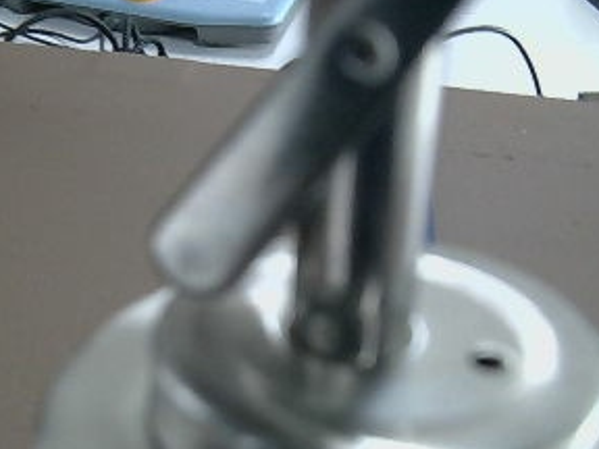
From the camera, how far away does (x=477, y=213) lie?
19.50 inches

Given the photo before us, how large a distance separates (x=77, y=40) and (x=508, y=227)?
0.465m

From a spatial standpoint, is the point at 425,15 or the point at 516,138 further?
the point at 516,138

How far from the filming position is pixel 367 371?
13.1 centimetres

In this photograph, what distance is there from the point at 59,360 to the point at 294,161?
0.927ft

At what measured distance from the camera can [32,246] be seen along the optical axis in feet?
1.418

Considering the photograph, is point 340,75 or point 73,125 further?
point 73,125

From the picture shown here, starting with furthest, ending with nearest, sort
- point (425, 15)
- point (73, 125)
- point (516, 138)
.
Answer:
point (516, 138) → point (73, 125) → point (425, 15)

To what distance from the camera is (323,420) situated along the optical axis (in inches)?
4.83

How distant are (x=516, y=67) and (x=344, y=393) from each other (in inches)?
30.57

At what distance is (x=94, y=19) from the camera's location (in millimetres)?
830

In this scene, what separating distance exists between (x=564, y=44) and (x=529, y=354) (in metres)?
0.834

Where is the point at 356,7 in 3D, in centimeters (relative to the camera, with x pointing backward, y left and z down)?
(-11.0, -0.6, -2.4)

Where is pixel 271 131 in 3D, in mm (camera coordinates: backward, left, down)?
(-115, 3, -11)

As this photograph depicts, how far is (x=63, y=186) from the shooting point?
1.558 feet

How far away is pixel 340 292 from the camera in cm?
12.8

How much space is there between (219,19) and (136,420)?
28.29 inches

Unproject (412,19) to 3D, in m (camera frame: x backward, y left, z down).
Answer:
(-0.109, -0.012, -0.022)

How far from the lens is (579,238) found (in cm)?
48.6

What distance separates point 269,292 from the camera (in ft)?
0.470

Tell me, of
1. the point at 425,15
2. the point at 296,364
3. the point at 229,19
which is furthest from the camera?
the point at 229,19

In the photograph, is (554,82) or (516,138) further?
(554,82)

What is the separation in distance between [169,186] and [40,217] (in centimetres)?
6.8
